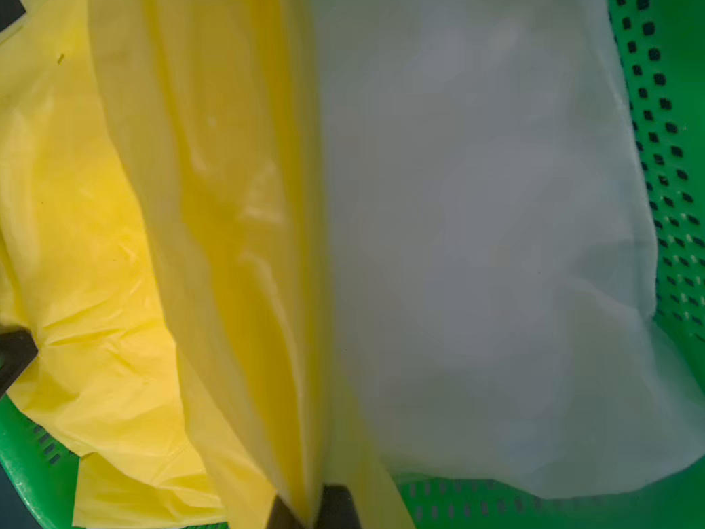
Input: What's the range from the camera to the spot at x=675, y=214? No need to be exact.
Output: The camera is 202 mm from the spot at x=675, y=214.
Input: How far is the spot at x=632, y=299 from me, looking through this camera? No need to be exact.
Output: That's 222 mm.
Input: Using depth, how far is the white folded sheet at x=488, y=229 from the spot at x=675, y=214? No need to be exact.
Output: Somewhere around 68 mm.
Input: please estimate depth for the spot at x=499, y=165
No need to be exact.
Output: The spot at x=499, y=165 sits about 218 mm away.
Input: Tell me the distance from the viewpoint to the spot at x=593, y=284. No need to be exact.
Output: Looks like 224 mm.
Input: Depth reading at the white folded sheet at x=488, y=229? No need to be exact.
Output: Looks like 224 mm.
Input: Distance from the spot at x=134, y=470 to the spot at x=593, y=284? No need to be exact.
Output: I get 241 mm.
